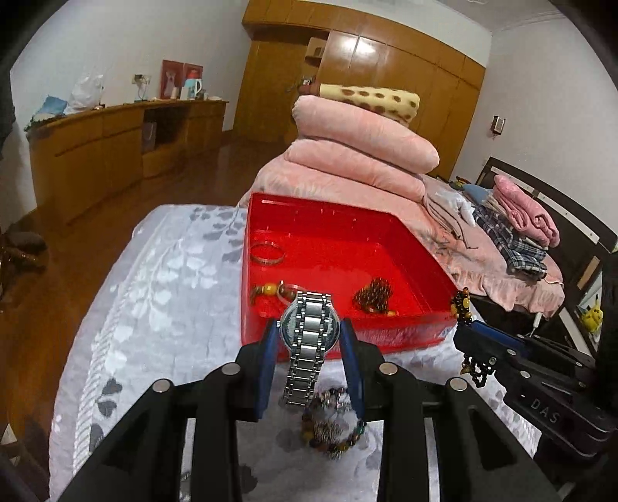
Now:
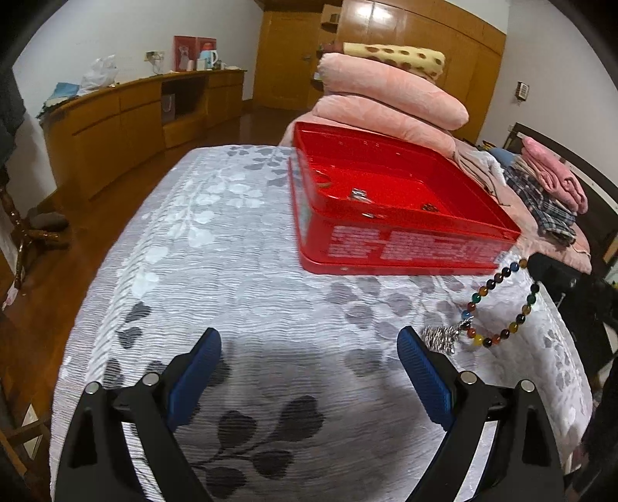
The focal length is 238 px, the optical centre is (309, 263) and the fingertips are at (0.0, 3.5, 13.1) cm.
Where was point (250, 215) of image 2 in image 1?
[203, 297]
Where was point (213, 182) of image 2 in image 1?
[173, 255]
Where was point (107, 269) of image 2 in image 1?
[83, 340]
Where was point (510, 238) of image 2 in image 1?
[452, 318]
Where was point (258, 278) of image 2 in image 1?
[206, 365]
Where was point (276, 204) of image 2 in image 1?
[227, 283]
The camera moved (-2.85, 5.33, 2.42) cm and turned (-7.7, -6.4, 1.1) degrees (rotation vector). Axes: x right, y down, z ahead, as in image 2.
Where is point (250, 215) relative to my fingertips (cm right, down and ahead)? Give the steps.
Match in image 1: (203, 297)
Lens distortion: too large to triangulate
Depth by eye ≈ 22.7 cm
Right of the camera ≈ -5.8 cm
Down from the camera ≈ -4.7 cm
Offset = (right, down, depth) − fingertips = (-5.8, -4.7, 22.7) − (0.0, 3.5, 13.1) = (-5.8, -8.2, 9.6) cm
Between the fingers? no
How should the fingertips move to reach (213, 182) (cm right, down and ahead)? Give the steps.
Match in image 1: (173, 255)
Lens distortion: too large to triangulate
Depth by eye ≈ 26.4 cm
Right of the camera ≈ -11.7 cm
Down from the camera ≈ -9.9 cm
Offset = (right, down, depth) − fingertips = (-11.7, -9.9, 26.4) − (0.0, 3.5, 13.1) = (-11.7, -13.4, 13.3) cm
Between the fingers? no
